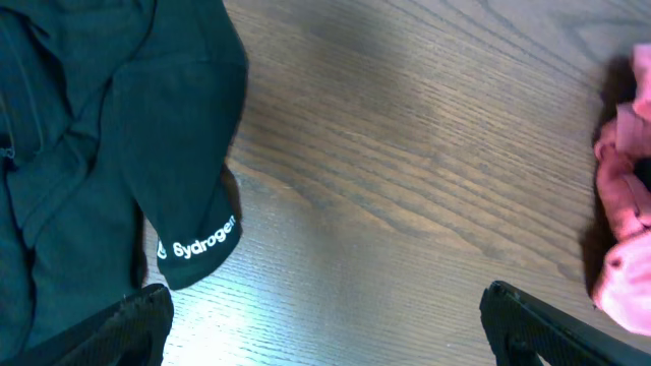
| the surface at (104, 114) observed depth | 9 in |
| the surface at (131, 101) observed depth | 9 in |
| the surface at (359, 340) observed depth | 11 in |
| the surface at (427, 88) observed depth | 12 in |
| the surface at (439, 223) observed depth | 11 in |
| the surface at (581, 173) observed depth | 13 in |
